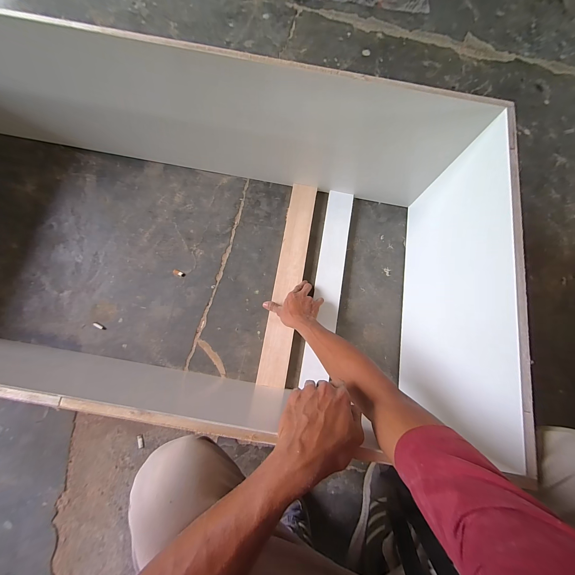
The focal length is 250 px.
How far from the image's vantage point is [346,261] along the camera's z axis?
718mm

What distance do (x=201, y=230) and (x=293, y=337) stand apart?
1.341 feet

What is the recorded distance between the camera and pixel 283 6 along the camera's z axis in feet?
2.936

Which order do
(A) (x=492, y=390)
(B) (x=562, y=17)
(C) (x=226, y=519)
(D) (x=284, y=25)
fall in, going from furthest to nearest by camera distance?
(B) (x=562, y=17) > (D) (x=284, y=25) > (A) (x=492, y=390) > (C) (x=226, y=519)

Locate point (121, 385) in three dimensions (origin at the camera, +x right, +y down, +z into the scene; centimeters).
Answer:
(-40.7, 24.1, 60.5)

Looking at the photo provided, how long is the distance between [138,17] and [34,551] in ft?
5.007

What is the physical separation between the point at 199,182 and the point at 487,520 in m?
0.859

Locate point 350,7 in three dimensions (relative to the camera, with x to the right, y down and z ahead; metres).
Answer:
(0.236, -1.044, 0.918)

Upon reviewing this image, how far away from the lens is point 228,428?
31.2cm

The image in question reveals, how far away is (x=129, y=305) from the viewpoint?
671 millimetres

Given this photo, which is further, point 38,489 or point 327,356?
point 38,489

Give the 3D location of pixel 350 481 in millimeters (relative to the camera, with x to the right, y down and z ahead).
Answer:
(150, 466, 592)

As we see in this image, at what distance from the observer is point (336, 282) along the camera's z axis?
2.268 feet

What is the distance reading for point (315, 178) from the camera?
733 millimetres

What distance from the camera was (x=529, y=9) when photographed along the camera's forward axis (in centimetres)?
97.4

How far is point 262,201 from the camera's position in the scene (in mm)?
752

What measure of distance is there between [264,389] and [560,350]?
0.839 m

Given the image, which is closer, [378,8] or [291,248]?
[291,248]

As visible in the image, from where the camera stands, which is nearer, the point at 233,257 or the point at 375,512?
the point at 375,512

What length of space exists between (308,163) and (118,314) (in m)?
0.670

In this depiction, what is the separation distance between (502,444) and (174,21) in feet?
4.697

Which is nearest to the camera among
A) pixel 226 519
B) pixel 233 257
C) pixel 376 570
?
pixel 226 519

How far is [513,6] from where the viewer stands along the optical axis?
973mm
